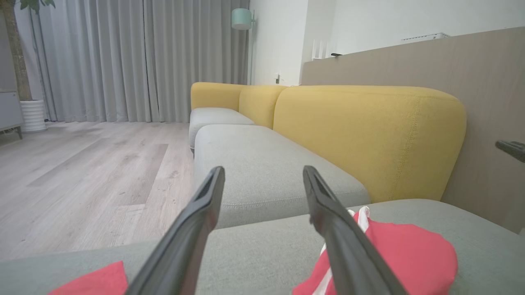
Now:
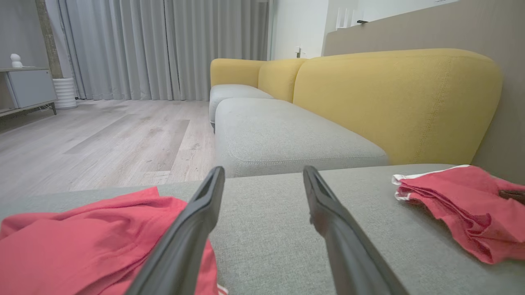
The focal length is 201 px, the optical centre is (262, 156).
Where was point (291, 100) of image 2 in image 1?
[271, 127]
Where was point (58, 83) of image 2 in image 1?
[26, 105]
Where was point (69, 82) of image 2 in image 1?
[38, 104]
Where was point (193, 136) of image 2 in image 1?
[171, 163]
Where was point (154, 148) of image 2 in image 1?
[128, 178]
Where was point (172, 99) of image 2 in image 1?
[150, 121]
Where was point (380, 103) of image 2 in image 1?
[356, 136]
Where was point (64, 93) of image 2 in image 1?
[32, 116]
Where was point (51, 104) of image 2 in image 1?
[17, 128]
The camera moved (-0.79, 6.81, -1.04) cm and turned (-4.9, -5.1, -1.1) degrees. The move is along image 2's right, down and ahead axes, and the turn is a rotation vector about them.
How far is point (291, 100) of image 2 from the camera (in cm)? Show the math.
Match in image 1: (271, 127)
Lens distortion: small
Corrected for the turn = (271, 127) rotated by (4.9, 5.1, 1.1) degrees = (290, 109)
Parallax in y = 109 − 100 = 9 px, too small to triangulate
Estimated depth ≈ 163.5 cm
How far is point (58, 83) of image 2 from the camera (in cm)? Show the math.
Match in image 1: (26, 105)
Lens distortion: too large to triangulate
Estimated depth ≈ 218.9 cm
